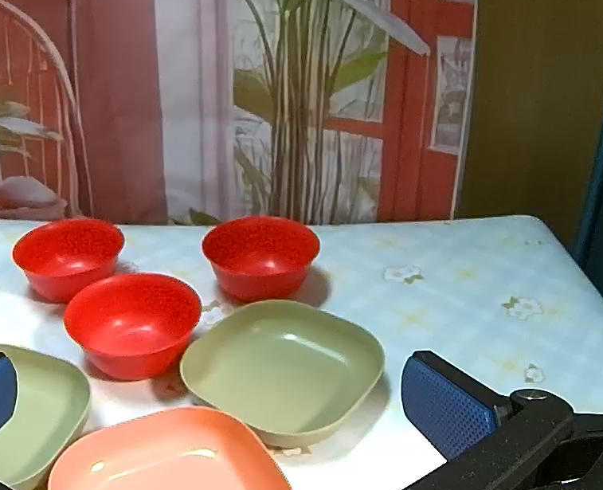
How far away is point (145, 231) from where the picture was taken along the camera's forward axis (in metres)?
0.73

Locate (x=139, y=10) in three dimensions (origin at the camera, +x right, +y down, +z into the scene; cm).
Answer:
(-19.4, -29.0, 67.8)

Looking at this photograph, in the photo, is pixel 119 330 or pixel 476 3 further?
pixel 476 3

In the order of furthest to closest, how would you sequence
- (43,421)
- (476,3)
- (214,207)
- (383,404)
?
(214,207) → (476,3) → (383,404) → (43,421)

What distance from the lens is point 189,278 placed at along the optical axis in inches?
25.29

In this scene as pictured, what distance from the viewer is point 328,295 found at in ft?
2.03

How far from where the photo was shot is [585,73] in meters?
0.77

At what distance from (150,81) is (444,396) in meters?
0.69

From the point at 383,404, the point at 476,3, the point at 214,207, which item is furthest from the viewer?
the point at 214,207

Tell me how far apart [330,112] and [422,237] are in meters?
0.20

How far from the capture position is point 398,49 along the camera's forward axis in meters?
0.71

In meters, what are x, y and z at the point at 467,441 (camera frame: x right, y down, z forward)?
(0.032, 0.037, 0.105)

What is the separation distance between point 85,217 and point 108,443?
50.4 centimetres

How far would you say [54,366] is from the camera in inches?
18.04

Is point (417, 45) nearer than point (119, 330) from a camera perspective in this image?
No

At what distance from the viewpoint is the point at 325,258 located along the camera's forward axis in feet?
2.25

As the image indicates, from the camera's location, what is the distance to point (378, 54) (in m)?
0.71

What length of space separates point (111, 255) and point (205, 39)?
295 mm

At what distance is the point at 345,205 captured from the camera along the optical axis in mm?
807

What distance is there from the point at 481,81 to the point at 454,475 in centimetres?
73.4

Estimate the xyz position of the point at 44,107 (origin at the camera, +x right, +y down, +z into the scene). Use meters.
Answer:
(-0.346, -0.186, 0.740)

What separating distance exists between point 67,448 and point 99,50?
516 millimetres

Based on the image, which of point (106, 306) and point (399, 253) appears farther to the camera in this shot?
point (399, 253)
